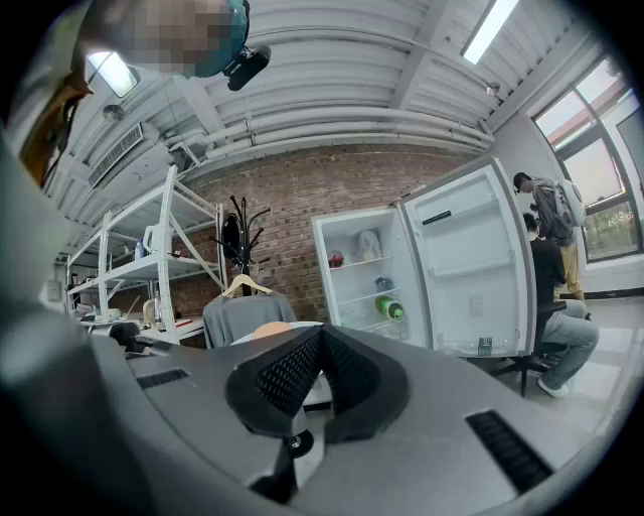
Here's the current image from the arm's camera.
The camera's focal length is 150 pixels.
Question: Estimate how far the spot at (x=219, y=342) lies from the egg at (x=270, y=330) in the physical scene.
Answer: Around 729mm, point to point.

Question: Estimate how far the spot at (x=365, y=124) lies from the spot at (x=196, y=220) in the physical scene.
Answer: Around 1840mm, point to point.

Question: Estimate how far the spot at (x=406, y=190) lies from the spot at (x=184, y=222) in the physical scene.
Answer: Around 2161mm, point to point.

